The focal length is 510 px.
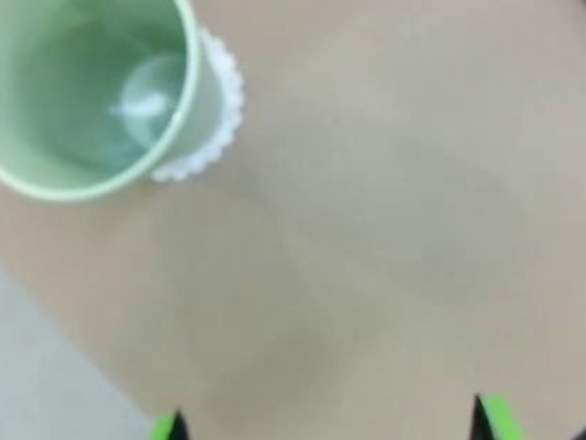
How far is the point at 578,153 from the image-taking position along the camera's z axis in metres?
0.314

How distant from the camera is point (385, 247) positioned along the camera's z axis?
0.318 metres

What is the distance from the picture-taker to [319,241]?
1.038 feet

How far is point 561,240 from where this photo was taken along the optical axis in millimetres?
320

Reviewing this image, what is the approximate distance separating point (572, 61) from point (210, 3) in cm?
24.5

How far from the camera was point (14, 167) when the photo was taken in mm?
163

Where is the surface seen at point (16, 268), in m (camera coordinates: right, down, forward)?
(-0.188, 0.031, 0.312)

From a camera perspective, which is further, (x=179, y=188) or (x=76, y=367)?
(x=76, y=367)

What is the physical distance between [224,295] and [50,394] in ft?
1.951

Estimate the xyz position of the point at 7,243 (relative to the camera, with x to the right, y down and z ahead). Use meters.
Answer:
(-0.193, 0.014, 0.310)

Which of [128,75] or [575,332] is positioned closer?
[128,75]

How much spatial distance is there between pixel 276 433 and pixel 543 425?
202 mm

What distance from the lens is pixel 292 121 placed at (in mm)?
308

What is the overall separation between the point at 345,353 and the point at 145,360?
13.3 centimetres

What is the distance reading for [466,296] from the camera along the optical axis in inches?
12.73

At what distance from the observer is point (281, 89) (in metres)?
0.305

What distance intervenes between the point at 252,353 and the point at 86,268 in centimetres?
12.2

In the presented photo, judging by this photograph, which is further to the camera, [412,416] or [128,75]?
[412,416]

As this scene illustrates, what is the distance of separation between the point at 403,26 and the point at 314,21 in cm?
5.6

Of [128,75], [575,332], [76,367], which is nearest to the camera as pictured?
[128,75]

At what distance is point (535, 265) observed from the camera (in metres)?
0.322

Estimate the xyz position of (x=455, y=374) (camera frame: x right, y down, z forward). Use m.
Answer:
(0.112, 0.105, 0.329)

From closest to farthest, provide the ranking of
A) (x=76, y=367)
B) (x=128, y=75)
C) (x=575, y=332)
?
(x=128, y=75)
(x=575, y=332)
(x=76, y=367)
